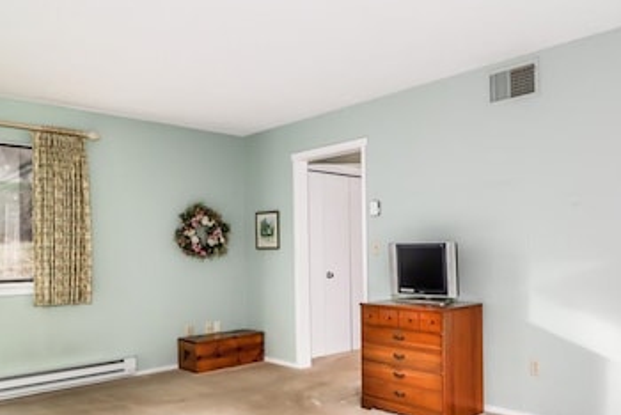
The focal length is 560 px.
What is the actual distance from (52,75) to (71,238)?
58.1 inches

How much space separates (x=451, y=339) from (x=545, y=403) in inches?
30.4

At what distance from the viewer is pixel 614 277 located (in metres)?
3.17

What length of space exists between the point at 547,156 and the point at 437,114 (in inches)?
41.0

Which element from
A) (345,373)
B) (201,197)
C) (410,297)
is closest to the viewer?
(410,297)

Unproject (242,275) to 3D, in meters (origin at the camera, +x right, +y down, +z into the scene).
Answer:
(-0.73, 0.79, 6.45)

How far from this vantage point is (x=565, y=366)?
3.38 metres

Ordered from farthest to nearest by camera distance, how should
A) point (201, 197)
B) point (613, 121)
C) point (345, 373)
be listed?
point (201, 197)
point (345, 373)
point (613, 121)

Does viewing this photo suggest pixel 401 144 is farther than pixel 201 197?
No

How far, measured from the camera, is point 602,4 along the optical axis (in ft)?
9.80

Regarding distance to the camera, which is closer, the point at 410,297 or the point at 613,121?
the point at 613,121

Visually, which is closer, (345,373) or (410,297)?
(410,297)

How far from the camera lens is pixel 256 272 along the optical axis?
6.34 metres

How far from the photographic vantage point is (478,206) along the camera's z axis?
4011 mm

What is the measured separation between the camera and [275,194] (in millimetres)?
6084

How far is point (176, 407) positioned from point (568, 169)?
3.36 metres

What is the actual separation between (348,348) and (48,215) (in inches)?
130

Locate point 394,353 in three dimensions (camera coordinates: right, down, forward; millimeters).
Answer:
(611, 1053, 3888)

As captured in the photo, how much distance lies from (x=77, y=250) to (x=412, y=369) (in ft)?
10.6

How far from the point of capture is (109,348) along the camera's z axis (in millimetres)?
5505

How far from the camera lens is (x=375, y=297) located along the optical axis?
16.1ft

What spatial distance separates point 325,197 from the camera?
6.25m

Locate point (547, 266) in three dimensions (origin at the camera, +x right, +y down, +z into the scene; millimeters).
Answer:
(1591, 395, 3531)
